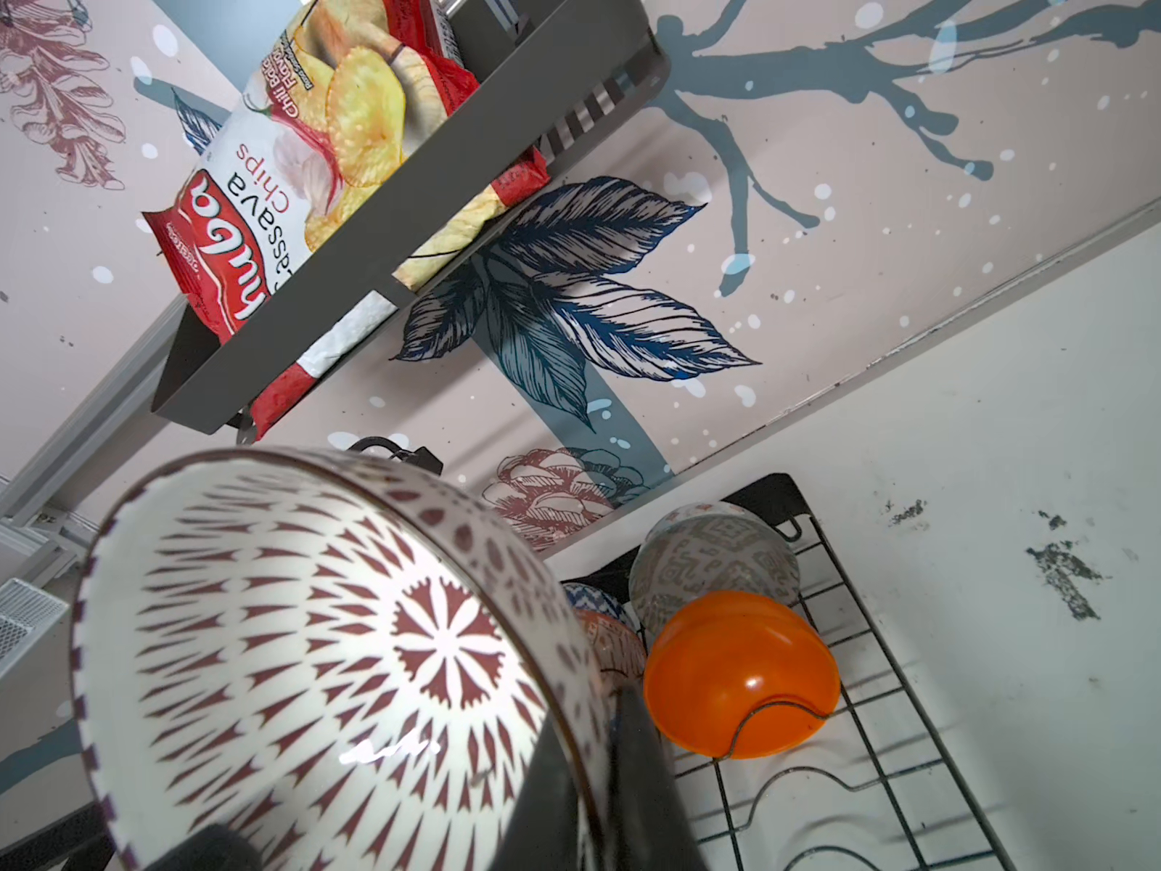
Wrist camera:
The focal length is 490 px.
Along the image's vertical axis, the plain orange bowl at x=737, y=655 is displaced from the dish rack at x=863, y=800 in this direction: up.
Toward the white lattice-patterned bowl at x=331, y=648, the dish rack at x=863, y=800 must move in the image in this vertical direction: up.
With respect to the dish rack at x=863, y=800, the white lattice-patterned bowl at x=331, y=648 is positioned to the left in the frame.
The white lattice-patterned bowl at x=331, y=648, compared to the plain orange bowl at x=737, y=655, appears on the left side in the image.
